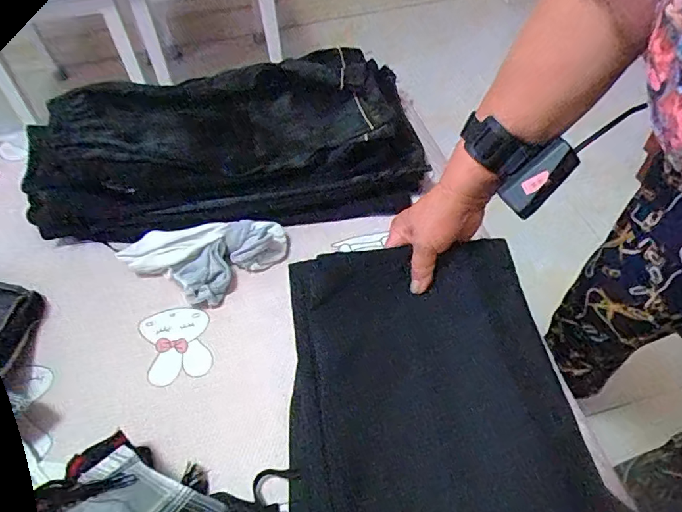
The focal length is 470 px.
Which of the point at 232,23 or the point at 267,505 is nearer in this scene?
the point at 267,505

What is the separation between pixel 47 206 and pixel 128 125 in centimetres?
15.2

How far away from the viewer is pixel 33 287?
59.1 centimetres

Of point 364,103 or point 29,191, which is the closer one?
point 29,191

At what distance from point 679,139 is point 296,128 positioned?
549 millimetres

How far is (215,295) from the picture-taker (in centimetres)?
56.0

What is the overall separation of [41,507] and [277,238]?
0.355 m

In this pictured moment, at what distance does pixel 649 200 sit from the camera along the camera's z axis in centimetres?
48.5

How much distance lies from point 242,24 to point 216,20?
0.256 metres

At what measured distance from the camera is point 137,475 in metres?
0.375

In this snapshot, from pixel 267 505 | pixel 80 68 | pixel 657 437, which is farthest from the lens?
pixel 80 68

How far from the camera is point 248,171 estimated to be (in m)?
0.634

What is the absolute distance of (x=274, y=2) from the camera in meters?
1.438

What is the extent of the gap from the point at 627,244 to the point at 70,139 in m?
0.695

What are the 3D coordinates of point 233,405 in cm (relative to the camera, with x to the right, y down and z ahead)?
(-11.1, 15.5, 49.1)

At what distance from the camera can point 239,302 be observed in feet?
1.859

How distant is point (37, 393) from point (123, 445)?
164 mm

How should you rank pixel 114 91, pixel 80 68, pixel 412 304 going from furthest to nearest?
1. pixel 80 68
2. pixel 114 91
3. pixel 412 304

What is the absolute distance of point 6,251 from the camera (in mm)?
634

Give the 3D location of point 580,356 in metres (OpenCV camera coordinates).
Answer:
(0.349, 0.146, 0.690)

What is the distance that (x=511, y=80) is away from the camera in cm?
40.8

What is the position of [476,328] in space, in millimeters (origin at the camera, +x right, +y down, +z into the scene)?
(139, 75, 487)

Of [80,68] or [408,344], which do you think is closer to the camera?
[408,344]
